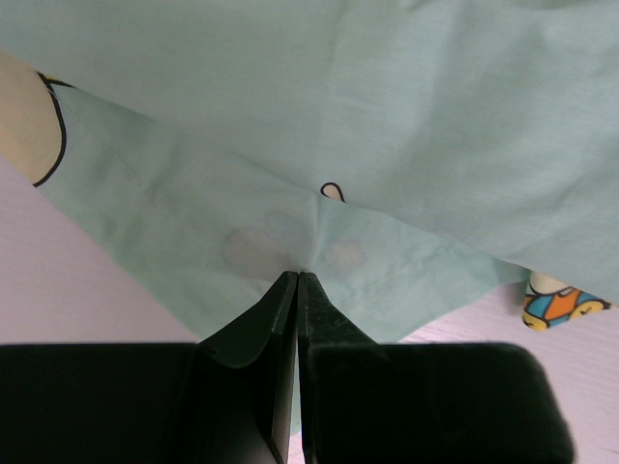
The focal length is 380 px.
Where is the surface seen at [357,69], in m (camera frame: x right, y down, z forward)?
(0.014, -0.054, 0.121)

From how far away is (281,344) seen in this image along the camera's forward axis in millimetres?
78

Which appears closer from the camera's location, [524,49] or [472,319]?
[524,49]

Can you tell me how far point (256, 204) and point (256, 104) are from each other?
1.44 inches

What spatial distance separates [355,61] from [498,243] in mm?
81

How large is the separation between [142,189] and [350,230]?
8.0cm

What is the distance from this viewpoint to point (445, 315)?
15.6cm

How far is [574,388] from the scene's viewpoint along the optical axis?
166 millimetres

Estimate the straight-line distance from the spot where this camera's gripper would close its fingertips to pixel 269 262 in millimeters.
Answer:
13

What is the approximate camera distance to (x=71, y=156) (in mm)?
139

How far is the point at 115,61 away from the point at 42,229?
0.238 feet

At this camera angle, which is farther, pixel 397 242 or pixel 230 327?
pixel 397 242

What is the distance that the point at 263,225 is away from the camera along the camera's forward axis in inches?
5.73

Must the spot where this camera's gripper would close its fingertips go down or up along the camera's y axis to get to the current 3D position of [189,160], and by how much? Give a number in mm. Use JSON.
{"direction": "up", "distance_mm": 44}

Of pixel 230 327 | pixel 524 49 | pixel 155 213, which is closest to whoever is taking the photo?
pixel 230 327

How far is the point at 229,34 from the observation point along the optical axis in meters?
0.120

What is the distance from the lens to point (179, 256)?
150mm

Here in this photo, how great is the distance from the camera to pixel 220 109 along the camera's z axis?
12.4 cm

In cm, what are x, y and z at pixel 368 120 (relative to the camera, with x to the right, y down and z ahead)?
(1.9, -3.9, 12.5)

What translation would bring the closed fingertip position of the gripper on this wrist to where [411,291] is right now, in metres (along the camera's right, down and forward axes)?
(0.046, 0.006, 0.004)

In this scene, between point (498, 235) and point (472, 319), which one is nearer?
point (498, 235)

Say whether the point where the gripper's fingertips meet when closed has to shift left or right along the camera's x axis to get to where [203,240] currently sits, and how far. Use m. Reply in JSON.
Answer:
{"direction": "left", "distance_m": 0.037}

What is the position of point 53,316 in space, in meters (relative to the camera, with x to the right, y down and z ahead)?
(-0.110, 0.034, 0.159)

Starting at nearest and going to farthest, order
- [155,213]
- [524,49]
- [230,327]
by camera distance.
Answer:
[230,327]
[524,49]
[155,213]

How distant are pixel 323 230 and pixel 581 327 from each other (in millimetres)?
115

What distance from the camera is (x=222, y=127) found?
12.6 cm

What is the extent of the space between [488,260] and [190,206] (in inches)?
4.63
